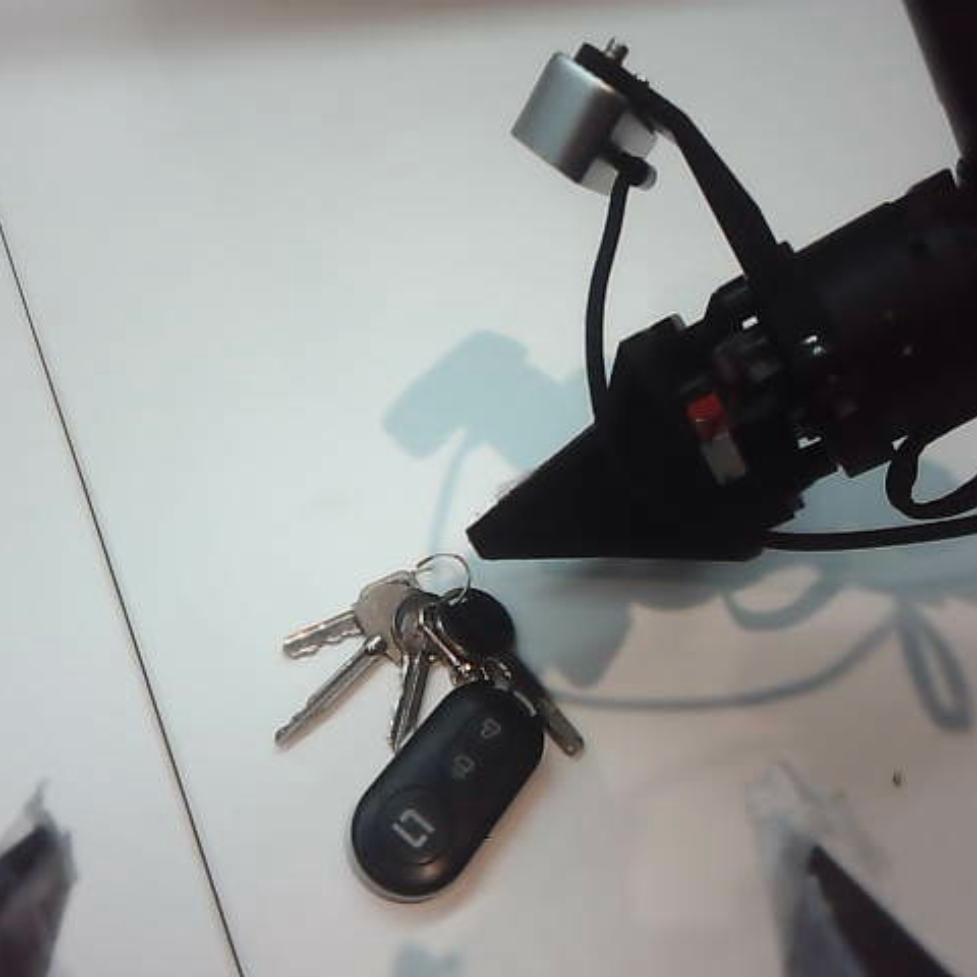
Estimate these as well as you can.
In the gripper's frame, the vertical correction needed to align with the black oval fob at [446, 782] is 5 inches down.
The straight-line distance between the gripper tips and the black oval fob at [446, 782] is 7 inches.
